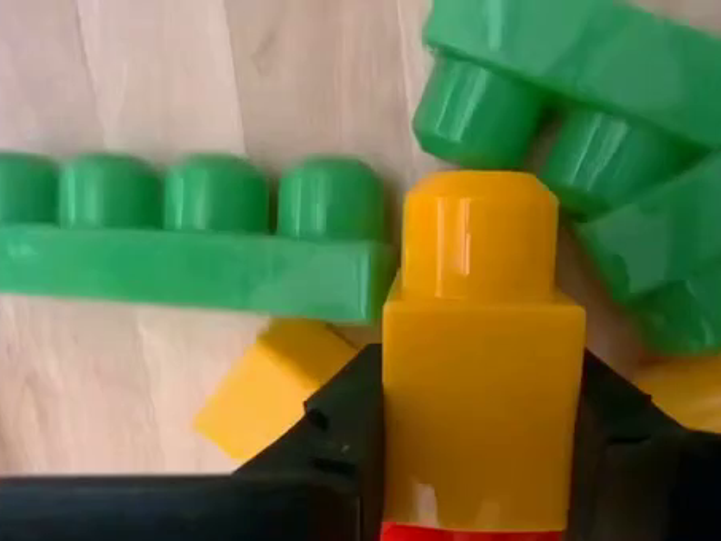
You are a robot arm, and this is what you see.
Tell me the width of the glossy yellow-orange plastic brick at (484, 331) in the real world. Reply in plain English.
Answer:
Something like 3.0 cm.
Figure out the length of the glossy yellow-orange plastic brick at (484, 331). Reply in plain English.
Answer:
Approximately 5.8 cm.
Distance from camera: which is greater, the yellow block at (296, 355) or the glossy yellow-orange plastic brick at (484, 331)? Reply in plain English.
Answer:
It's the yellow block.
